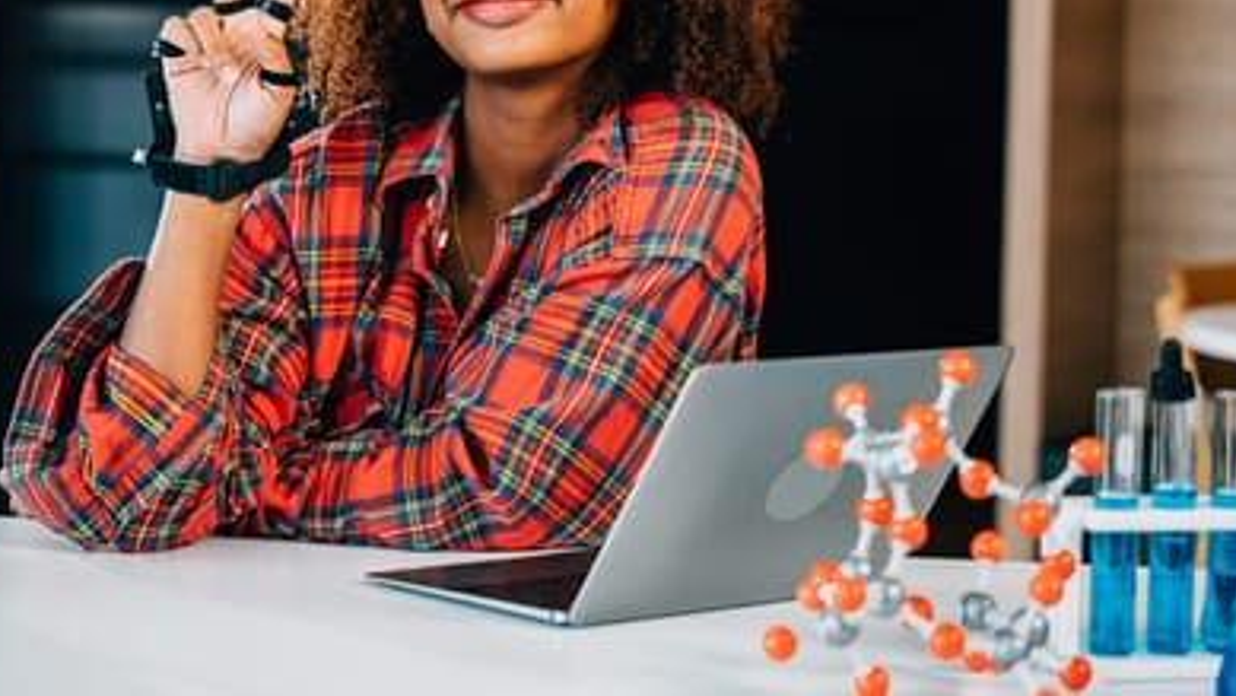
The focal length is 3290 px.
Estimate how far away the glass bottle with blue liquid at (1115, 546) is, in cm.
151.6
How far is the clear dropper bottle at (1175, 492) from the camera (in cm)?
152.0
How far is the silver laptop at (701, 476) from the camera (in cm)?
160.3
